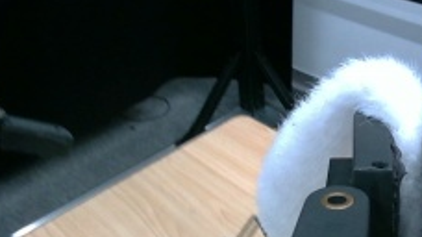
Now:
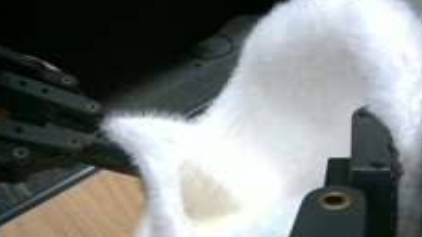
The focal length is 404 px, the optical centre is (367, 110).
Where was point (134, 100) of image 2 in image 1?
[61, 167]
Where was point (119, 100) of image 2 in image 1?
[45, 167]
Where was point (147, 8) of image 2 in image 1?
[79, 73]
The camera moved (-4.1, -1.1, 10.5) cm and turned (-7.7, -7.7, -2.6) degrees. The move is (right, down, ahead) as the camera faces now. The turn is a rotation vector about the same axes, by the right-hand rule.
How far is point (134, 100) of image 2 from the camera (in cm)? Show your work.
Match in image 1: (61, 167)
Lens distortion: small
Corrected for the turn = (61, 167) rotated by (7.7, 7.7, 2.6) degrees = (140, 98)
Parallax in x = 140 - 134 = 6 px, too small to triangulate
Depth: about 151.2 cm
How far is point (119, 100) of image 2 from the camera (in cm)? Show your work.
Match in image 1: (45, 167)
Lens distortion: small
Corrected for the turn = (45, 167) rotated by (7.7, 7.7, 2.6) degrees = (127, 98)
Parallax in x = 127 - 119 = 8 px, too small to triangulate
Depth: about 150.7 cm
